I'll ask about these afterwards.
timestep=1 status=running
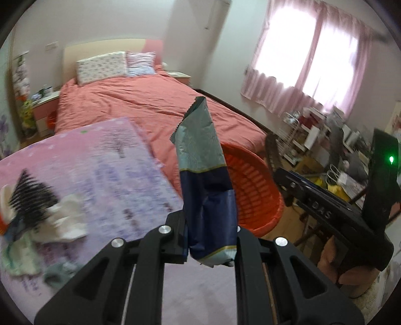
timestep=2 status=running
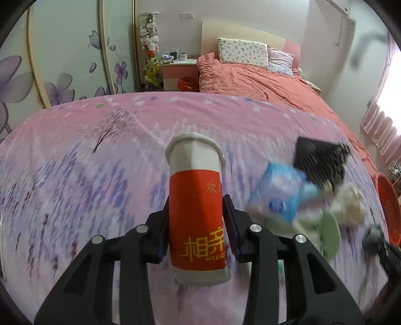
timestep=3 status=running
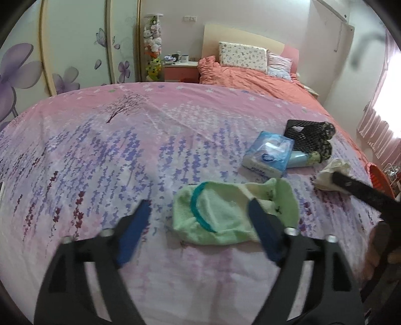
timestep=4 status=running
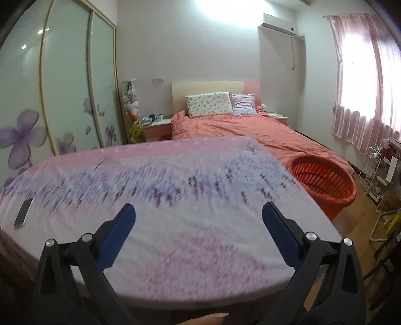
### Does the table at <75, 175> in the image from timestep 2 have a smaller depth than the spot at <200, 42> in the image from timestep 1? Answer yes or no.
yes

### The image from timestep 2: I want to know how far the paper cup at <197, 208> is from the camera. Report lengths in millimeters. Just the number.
82

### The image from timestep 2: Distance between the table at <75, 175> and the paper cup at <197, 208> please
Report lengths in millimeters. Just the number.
202

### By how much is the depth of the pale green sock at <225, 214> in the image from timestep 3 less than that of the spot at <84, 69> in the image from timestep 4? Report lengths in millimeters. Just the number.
876

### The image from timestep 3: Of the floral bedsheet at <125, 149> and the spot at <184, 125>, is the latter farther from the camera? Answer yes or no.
yes

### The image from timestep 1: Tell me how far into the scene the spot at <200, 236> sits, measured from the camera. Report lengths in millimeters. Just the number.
75

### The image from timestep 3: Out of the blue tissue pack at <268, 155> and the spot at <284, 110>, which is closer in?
blue tissue pack at <268, 155>

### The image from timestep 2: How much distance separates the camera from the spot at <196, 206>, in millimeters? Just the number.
82

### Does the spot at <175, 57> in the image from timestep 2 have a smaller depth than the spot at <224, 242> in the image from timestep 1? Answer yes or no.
no

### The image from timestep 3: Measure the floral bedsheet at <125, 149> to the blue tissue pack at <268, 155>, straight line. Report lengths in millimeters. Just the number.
184

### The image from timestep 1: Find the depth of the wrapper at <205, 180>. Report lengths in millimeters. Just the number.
82

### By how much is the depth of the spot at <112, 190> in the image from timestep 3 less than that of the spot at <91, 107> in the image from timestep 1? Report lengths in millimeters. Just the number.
759

